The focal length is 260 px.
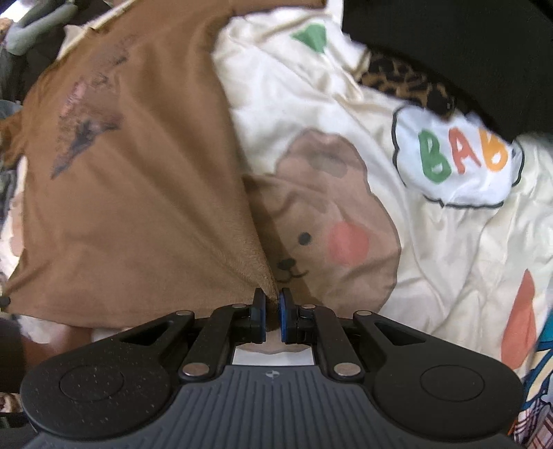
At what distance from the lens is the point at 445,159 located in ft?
0.640

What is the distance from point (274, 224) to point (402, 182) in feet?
0.398

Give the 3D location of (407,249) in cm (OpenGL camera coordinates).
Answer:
(11.0, -1.2, -20.3)

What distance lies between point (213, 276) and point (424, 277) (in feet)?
0.575

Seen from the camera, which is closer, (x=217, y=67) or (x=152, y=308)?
(x=152, y=308)

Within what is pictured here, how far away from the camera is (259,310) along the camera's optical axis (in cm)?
9.8

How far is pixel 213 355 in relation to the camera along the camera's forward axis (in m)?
0.061

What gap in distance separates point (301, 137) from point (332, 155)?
0.108ft

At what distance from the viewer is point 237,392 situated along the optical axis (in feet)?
0.161

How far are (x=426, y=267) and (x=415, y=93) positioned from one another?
0.544ft

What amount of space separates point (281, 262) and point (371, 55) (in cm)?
24.1

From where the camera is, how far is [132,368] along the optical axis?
5.1 centimetres

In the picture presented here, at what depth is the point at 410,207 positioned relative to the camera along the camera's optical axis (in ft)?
0.674

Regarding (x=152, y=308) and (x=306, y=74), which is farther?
(x=306, y=74)

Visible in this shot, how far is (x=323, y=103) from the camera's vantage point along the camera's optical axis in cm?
22.2

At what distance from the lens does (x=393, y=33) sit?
0.171 m

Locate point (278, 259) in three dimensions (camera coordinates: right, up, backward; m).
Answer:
(-0.002, -0.020, -0.218)

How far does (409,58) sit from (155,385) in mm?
286

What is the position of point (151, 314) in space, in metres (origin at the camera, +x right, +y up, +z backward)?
(-0.101, -0.062, -0.176)

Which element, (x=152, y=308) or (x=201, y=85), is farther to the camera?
(x=201, y=85)

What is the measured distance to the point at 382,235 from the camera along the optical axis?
207 millimetres
